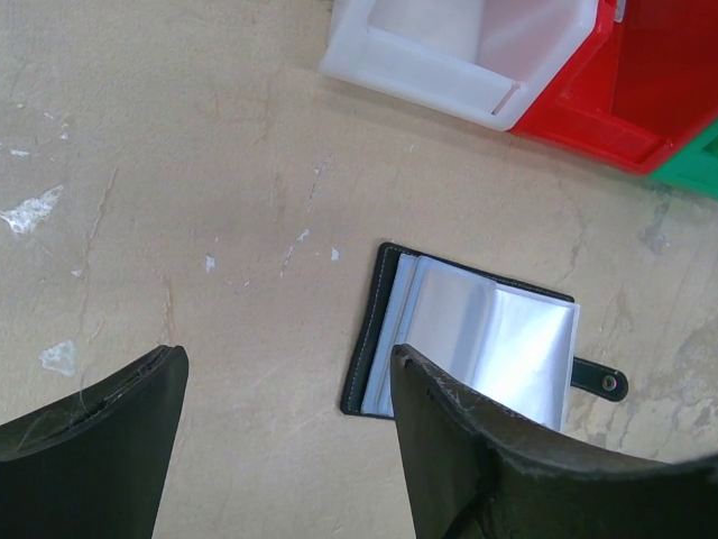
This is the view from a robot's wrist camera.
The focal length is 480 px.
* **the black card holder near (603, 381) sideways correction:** 0.208 metres right
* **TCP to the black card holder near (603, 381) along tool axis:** 0.086 metres
